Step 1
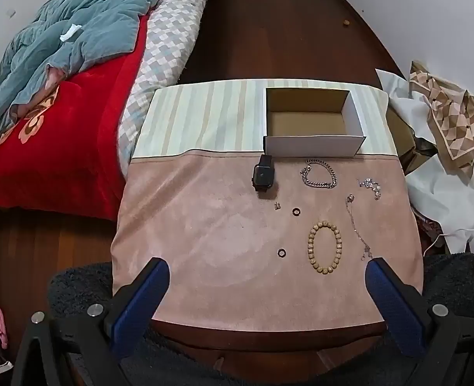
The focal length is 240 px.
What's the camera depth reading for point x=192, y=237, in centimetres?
41 cm
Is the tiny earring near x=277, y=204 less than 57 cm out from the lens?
yep
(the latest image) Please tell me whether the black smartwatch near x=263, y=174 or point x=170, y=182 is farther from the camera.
point x=170, y=182
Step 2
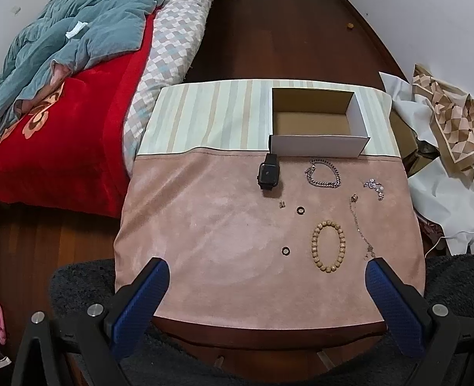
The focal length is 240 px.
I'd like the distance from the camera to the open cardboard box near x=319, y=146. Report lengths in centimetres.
40 cm
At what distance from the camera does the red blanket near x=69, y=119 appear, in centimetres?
49 cm
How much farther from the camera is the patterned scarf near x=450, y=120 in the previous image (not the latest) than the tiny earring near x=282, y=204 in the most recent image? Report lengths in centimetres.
17 cm
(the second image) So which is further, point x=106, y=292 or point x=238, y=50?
point x=238, y=50
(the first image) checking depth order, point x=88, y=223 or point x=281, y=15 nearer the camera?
point x=88, y=223
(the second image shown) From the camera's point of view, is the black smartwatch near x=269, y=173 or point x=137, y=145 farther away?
point x=137, y=145
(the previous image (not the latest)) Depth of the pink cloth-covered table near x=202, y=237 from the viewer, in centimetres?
40 cm
